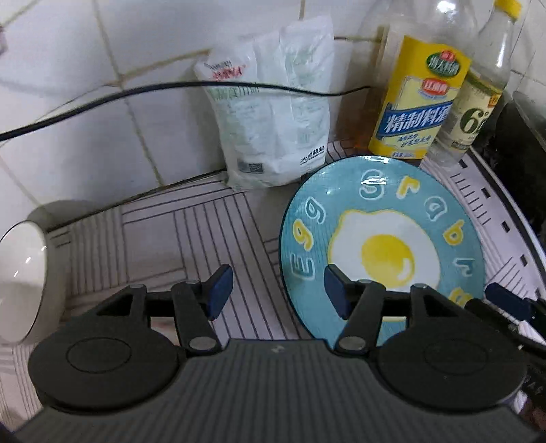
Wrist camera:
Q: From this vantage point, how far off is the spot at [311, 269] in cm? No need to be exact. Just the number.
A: 20
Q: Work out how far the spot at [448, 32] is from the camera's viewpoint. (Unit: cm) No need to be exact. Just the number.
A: 18
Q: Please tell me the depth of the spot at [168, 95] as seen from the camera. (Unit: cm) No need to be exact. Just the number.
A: 18
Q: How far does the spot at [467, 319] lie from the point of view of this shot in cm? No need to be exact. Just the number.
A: 6
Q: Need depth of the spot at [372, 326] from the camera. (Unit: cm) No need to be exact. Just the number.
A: 7
